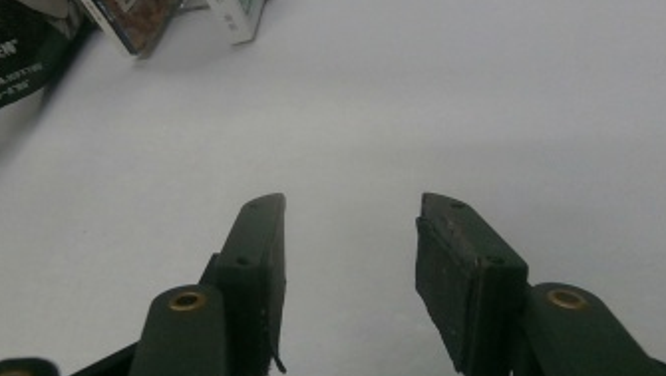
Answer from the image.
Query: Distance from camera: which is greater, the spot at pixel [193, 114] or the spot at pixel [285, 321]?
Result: spot at pixel [193, 114]
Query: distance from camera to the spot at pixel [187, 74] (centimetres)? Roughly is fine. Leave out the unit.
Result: 27
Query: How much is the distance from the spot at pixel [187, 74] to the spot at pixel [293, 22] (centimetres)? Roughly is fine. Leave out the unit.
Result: 7
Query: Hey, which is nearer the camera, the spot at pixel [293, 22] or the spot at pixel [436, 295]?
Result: spot at pixel [436, 295]
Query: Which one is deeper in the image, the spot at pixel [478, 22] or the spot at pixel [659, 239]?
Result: spot at pixel [478, 22]
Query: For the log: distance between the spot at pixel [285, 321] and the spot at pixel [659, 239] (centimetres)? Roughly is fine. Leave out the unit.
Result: 13
